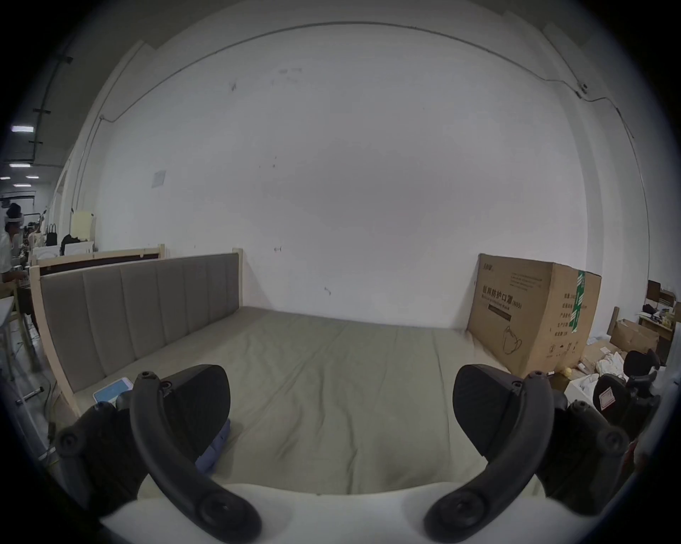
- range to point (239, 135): 1.136 metres.
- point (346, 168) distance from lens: 1.095 metres.
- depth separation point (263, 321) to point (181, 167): 0.176 metres.
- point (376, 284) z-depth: 1.162 metres.
